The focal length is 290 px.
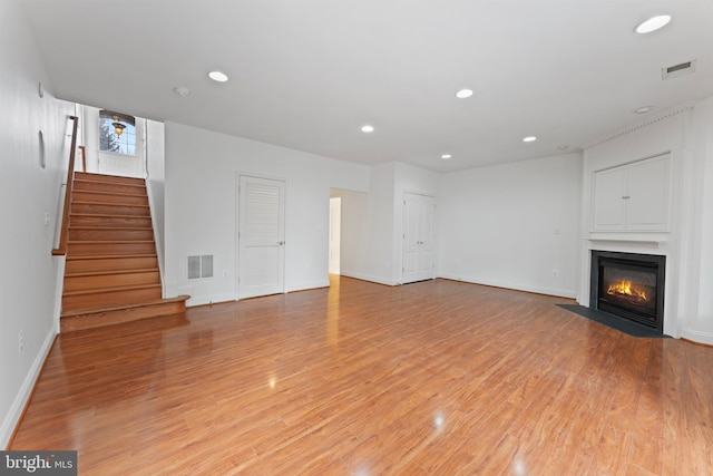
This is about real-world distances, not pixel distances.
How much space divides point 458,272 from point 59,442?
6832 mm

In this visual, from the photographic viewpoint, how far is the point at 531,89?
298 cm

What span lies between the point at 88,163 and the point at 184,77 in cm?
615

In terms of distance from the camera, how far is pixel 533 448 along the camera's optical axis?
1658 mm

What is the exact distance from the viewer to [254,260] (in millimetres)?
5098

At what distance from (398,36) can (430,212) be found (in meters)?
5.26

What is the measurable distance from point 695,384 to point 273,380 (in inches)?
135

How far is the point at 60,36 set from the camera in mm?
2326

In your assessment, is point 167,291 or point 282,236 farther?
point 282,236

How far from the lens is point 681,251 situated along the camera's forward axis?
135 inches

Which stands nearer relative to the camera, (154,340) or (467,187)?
(154,340)

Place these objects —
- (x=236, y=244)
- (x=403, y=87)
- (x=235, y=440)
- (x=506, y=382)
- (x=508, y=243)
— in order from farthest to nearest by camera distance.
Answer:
(x=508, y=243), (x=236, y=244), (x=403, y=87), (x=506, y=382), (x=235, y=440)

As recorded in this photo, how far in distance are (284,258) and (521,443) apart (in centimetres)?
450

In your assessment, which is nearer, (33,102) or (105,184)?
(33,102)

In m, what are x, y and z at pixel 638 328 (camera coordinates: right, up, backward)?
(3.63, -1.16, -3.77)

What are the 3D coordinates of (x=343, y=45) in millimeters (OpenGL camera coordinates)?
(-101, 1524, -2320)

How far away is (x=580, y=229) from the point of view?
16.4ft

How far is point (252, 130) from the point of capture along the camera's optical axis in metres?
4.46

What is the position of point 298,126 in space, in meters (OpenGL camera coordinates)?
(-0.84, 1.60, -4.21)

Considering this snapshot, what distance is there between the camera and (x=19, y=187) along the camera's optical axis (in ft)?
6.58

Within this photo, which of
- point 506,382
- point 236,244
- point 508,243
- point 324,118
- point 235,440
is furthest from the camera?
point 508,243

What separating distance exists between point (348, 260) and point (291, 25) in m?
5.78

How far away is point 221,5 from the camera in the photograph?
1937 millimetres
